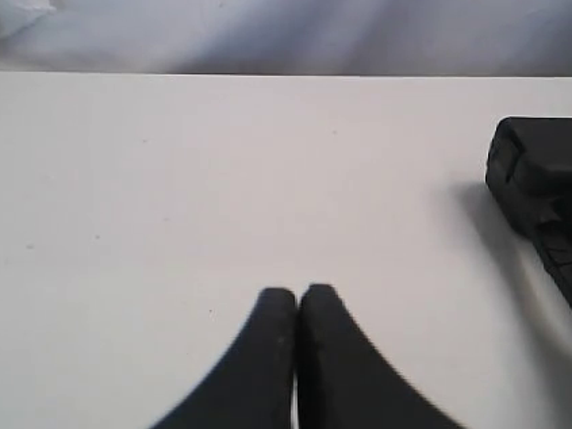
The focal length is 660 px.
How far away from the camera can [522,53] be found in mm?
866

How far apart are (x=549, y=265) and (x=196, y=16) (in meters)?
0.564

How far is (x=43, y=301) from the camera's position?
401mm

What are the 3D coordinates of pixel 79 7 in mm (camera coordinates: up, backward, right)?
(251, -803, -251)

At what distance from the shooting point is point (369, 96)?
2.125 ft

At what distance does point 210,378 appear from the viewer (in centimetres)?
8.5

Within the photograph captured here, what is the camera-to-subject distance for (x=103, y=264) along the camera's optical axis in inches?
16.87

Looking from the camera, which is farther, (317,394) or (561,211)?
(561,211)

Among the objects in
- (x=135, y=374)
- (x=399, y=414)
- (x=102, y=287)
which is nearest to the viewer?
(x=399, y=414)

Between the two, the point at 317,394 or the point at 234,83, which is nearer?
the point at 317,394

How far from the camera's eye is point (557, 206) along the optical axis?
426 mm

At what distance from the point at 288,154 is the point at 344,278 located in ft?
0.526

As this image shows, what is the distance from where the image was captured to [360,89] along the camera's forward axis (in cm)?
66.4

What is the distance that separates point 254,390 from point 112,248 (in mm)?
378

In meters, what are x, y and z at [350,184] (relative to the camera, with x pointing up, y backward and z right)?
(0.023, -0.511, 0.050)

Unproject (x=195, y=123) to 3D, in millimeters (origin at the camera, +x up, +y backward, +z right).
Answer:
(82, -596, -81)

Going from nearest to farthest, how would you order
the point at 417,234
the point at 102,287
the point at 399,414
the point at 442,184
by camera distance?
the point at 399,414
the point at 102,287
the point at 417,234
the point at 442,184

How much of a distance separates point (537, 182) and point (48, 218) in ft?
1.085

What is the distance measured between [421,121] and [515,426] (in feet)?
1.087

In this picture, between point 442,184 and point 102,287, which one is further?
point 442,184

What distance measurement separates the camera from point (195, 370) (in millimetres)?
357

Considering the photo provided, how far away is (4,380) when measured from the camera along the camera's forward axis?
351mm

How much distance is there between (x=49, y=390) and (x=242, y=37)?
1.872 feet
